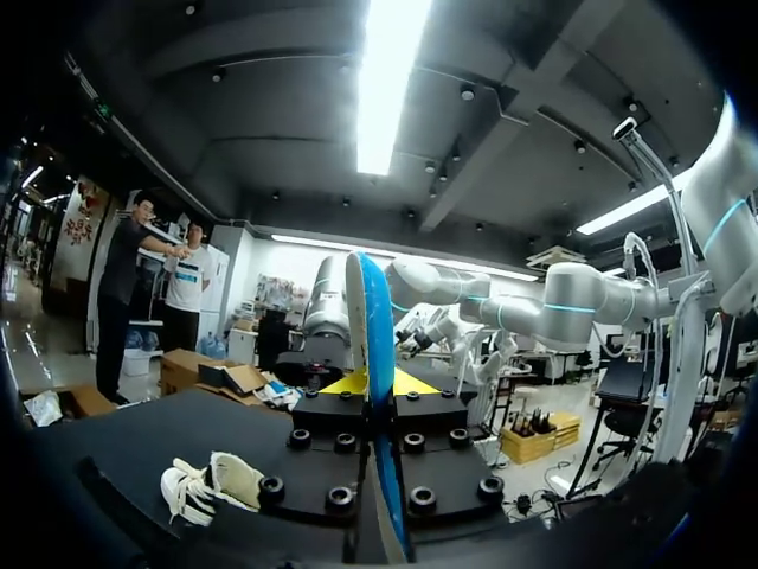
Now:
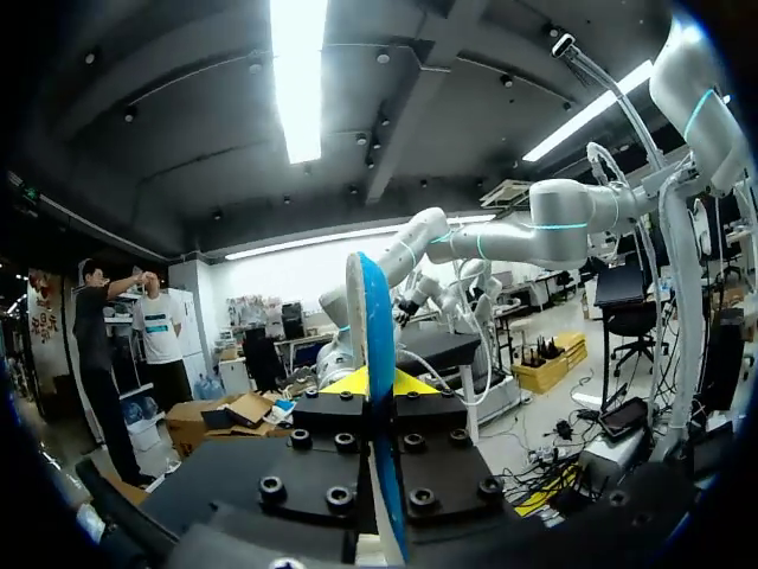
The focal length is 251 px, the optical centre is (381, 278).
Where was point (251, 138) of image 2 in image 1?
[328, 134]
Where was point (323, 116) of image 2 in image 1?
[400, 135]
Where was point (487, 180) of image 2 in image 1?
[539, 241]
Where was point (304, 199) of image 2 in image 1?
[362, 208]
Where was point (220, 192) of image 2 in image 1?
[285, 175]
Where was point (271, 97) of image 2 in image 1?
[356, 103]
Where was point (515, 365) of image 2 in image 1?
[505, 429]
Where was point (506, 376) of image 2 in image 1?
[491, 435]
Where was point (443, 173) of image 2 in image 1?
[500, 222]
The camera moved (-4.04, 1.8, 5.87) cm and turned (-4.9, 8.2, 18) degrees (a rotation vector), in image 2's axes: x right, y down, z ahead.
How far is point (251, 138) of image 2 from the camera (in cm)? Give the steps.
In image 1: (328, 134)
Lens distortion: too large to triangulate
Depth by eye ~ 251.1 cm
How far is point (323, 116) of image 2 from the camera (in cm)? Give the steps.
In image 1: (400, 135)
Lens distortion: too large to triangulate
Depth by eye ~ 253.3 cm
